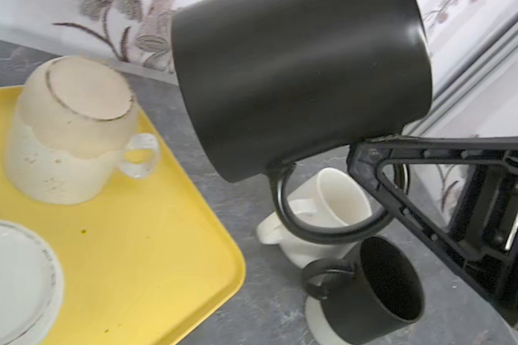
Query: Of the yellow tray at column 149, row 256 and the black mug at column 299, row 54, which is a longer way from the camera?
Result: yellow tray
Query: Would a 0.2 metres slot accommodate the white mug at column 73, row 137 widthwise? Reply YES or NO.
Result: YES
Query: Where along the depth axis is the white mug at column 73, row 137, counting from the camera (m)? Digits only.
Result: 0.305
